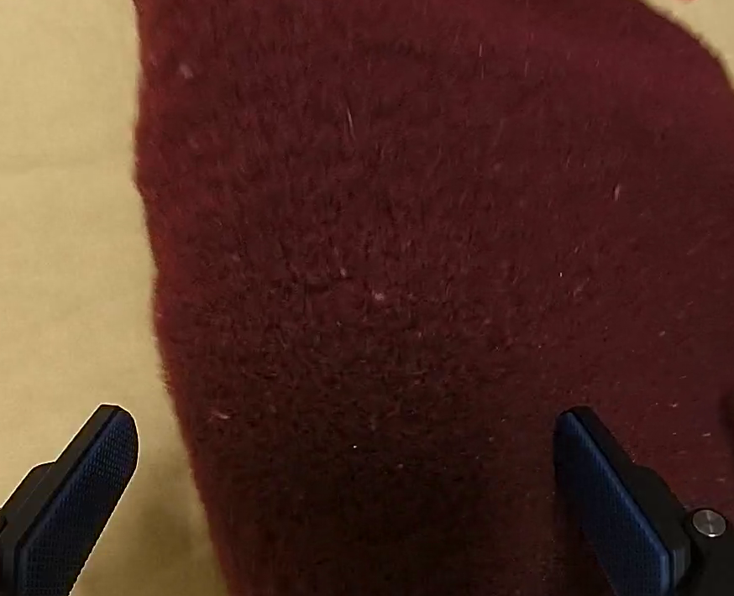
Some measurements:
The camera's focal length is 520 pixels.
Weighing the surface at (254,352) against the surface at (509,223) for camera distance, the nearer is the surface at (254,352).
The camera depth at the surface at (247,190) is 143 millimetres.
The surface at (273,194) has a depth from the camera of 144 millimetres.
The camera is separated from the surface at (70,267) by 142 millimetres.
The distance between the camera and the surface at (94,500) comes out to 90 millimetres.
